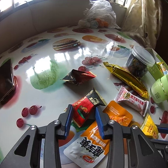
Q: Between the table seen at (47, 54) and the orange pouch seen at (90, 142), what's closest to the camera?
A: the orange pouch
Q: Which one is more in the foreground, the spot at (77, 64) or the spot at (87, 46)?
A: the spot at (77, 64)
Q: What distance separates the spot at (29, 111) from the camera?
A: approximately 0.115 m
Q: Compute the depth of the spot at (126, 105) in camera coordinates.
A: approximately 0.133 m
Q: Which of the spot at (125, 42) and the spot at (58, 112) is the camera farther from?
A: the spot at (125, 42)
Q: Tell me how far into the scene the spot at (108, 74) sits, measured from the camera.
A: approximately 0.172 m
